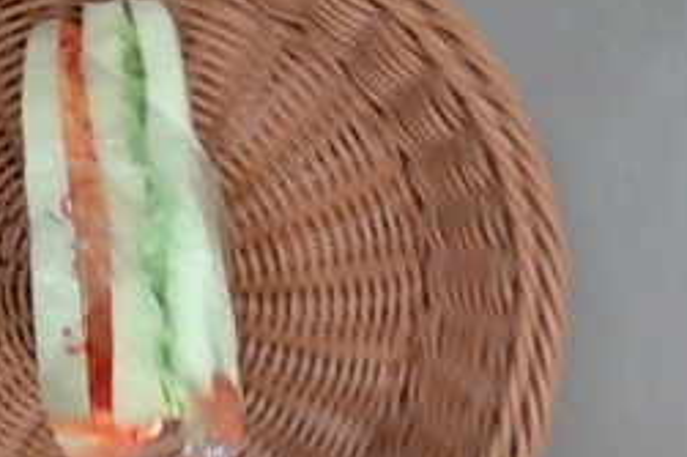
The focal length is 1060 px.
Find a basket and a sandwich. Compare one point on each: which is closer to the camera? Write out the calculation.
Basket: at (422, 436), depth ≈ 36.6 cm
Sandwich: at (127, 239), depth ≈ 28.5 cm
Depths: 28.5 < 36.6
Closer: sandwich
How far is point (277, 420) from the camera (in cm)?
38.2
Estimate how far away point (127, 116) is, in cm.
31.1
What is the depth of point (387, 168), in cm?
35.9
